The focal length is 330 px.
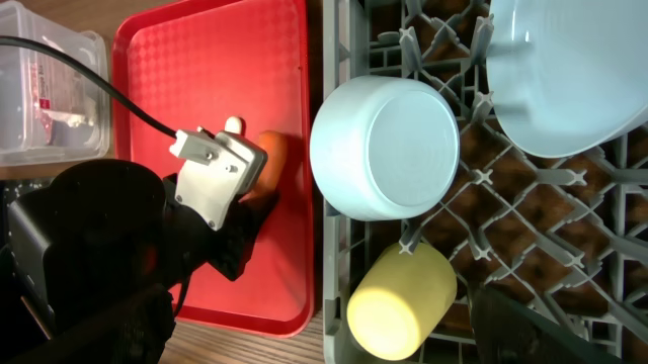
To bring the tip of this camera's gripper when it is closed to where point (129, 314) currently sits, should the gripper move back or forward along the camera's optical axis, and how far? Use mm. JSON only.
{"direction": "back", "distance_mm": 21}

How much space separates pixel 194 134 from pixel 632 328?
34.7 centimetres

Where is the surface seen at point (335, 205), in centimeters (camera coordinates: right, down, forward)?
(1.1, 1.9, 24.9)

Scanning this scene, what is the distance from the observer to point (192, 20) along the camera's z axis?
41.9cm

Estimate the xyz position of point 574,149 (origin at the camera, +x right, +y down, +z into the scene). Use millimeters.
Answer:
(135, -17, 173)

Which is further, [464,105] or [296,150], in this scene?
[296,150]

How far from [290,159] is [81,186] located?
22.0 centimetres

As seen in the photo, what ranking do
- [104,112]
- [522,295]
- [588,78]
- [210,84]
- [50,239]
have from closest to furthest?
[50,239]
[588,78]
[522,295]
[210,84]
[104,112]

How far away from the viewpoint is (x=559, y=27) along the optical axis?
0.692ft

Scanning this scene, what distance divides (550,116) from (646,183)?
0.092m

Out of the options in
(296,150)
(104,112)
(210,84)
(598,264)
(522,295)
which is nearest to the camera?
(598,264)

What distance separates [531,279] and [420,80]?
0.676ft

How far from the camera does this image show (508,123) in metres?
0.244

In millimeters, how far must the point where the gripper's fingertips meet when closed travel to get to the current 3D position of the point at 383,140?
142

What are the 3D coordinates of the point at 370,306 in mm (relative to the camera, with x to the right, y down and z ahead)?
(35, 90, 234)

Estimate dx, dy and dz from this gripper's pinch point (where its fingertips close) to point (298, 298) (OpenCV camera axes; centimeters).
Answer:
(-2.6, 10.0, 28.1)

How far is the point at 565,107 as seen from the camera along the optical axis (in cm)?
19.3

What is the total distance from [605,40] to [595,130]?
0.157 feet

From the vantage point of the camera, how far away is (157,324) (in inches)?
3.41

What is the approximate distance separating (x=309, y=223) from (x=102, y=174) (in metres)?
0.206

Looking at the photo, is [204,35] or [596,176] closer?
[596,176]

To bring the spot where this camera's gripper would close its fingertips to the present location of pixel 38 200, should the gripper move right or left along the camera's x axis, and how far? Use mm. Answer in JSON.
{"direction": "left", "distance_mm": 141}

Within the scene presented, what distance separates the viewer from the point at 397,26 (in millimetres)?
320

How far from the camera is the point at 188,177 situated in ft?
0.877

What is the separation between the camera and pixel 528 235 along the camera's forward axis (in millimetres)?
290

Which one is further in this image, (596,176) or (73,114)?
(73,114)

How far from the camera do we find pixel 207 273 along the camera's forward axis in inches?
16.65
